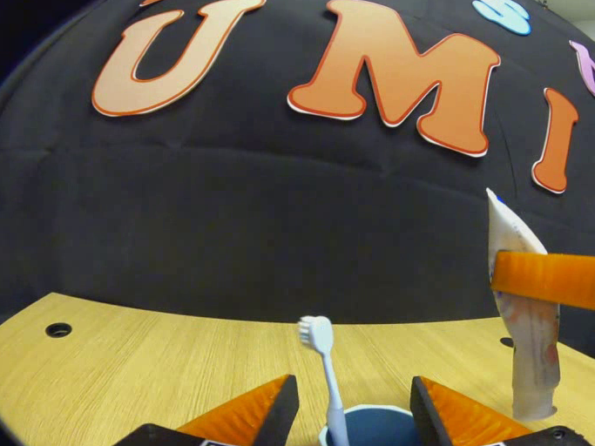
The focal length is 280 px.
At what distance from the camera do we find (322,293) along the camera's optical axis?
1.634ft

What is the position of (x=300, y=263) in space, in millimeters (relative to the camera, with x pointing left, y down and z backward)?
(-5, 80, -482)

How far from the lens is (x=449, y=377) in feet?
1.092

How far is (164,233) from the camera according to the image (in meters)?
0.455

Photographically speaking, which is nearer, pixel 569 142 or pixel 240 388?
pixel 240 388

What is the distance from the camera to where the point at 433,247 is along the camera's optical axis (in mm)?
492

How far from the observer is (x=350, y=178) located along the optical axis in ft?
1.509

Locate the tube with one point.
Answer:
(529,349)

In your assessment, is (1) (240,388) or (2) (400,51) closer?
(1) (240,388)

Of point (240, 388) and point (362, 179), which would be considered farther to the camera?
point (362, 179)

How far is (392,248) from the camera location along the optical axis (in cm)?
49.4

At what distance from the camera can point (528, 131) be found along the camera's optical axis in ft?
1.506

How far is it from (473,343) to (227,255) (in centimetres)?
53.0

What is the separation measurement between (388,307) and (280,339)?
23.1 cm

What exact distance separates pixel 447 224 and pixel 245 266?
1.276 ft

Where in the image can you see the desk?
(132, 375)

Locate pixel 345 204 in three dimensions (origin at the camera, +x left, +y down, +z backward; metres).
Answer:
(-0.080, -0.037, -0.468)

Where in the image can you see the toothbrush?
(328, 393)

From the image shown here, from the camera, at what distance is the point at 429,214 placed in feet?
1.582

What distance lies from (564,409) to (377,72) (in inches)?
27.83
